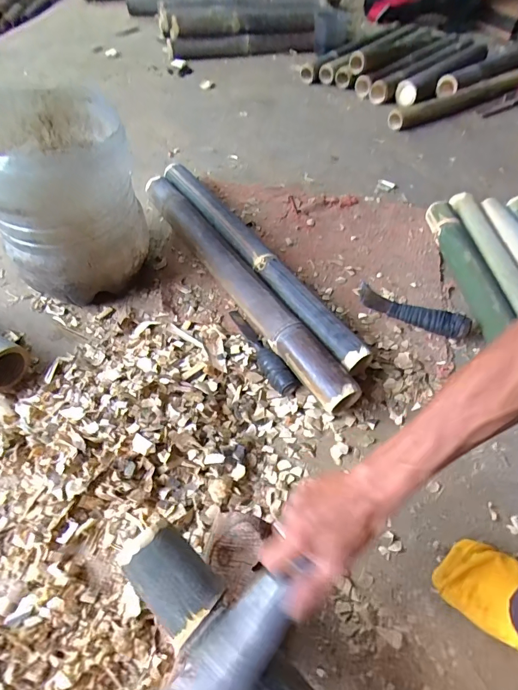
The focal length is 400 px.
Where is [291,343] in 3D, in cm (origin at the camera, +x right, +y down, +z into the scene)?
(4.9, -0.3, 60.7)

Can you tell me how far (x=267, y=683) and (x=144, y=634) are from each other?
0.166 metres

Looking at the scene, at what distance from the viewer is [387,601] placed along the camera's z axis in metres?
0.470

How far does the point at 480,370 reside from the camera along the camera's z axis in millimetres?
336

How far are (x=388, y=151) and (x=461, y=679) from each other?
1093 mm

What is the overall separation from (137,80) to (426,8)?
40.21 inches

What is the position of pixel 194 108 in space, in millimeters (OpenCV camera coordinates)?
(-206, -754, 1273)

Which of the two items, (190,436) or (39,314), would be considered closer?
(190,436)

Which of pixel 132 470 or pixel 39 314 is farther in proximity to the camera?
pixel 39 314

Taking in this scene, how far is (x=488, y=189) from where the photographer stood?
3.272ft

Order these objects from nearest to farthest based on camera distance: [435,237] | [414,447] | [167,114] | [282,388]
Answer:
[414,447] → [282,388] → [435,237] → [167,114]

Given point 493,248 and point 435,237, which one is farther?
point 435,237

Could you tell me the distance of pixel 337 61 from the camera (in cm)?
132.7

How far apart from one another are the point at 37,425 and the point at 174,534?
0.282 metres

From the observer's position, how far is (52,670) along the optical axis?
403 mm

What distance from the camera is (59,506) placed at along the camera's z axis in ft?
1.631

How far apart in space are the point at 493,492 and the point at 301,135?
108.7 centimetres

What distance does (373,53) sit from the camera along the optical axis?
52.55 inches

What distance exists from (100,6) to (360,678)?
2620 millimetres

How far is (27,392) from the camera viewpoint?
0.609 metres

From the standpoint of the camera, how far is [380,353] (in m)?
0.675

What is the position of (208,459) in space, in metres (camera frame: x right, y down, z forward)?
(-0.068, 0.154, 0.536)

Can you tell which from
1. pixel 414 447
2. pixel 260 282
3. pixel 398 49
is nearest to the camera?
pixel 414 447
